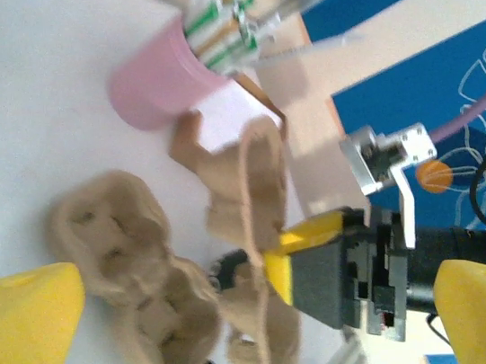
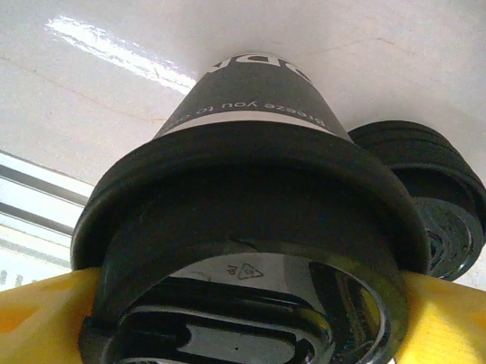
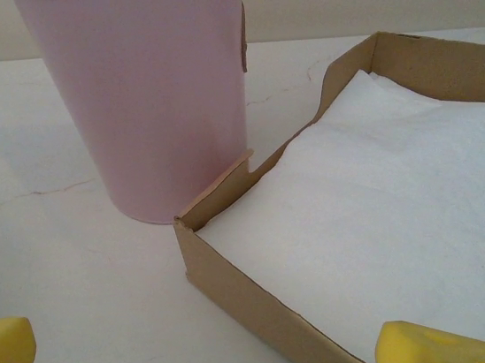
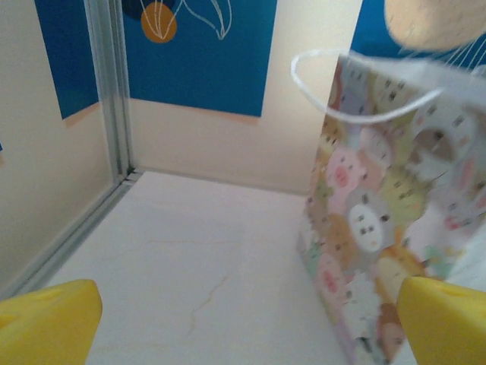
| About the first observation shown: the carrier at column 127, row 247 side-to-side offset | 13.4 cm left. |
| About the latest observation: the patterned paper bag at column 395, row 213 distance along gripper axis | 13.9 cm. |
